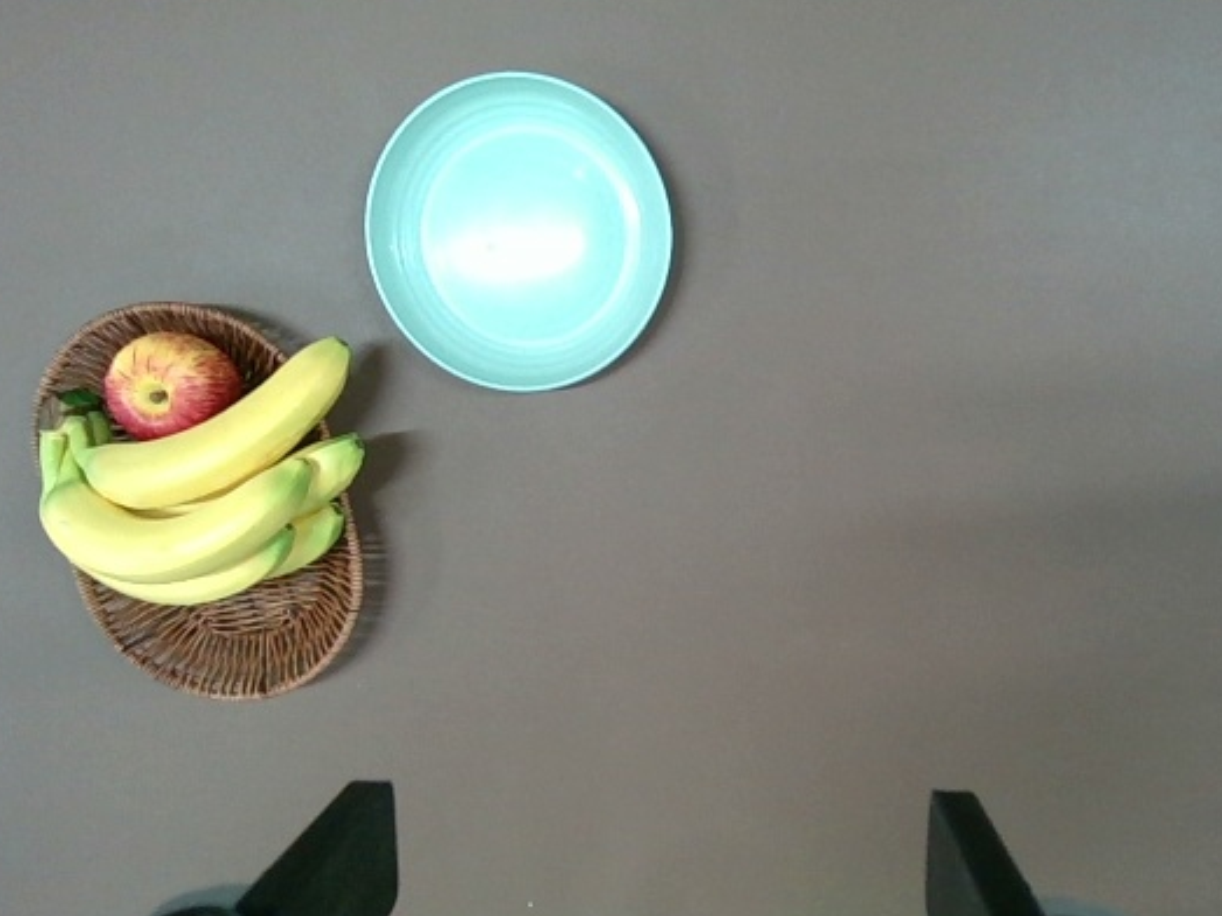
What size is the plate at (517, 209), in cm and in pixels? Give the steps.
Physical size ≈ 19.7 cm
Edges: (518, 73), (518, 389)
Apparent size = 389 − 73 = 316 px
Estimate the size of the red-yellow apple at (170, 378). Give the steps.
Physical size ≈ 7.7 cm
Edges: (108, 410), (223, 352)
Apparent size = √((223 − 108)² + (410 − 352)²) = 129 px
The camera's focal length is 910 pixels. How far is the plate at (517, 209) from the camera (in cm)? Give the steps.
Distance = focal length × physical size / apparent size = 910 × 19.7 / 316 = 56.7 cm
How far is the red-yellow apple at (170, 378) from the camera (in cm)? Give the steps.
Distance = focal length × physical size / apparent size = 910 × 7.7 / 129 = 54.3 cm
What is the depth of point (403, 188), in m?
0.584
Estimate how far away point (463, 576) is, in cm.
65.4
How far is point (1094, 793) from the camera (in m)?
0.677
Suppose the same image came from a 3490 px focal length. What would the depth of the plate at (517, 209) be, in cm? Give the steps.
Distance = focal length × physical size / apparent size = 3490 × 19.7 / 316 = 217.6 cm
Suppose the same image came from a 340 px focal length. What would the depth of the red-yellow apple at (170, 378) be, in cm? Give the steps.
Distance = focal length × physical size / apparent size = 340 × 7.7 / 129 = 20.3 cm
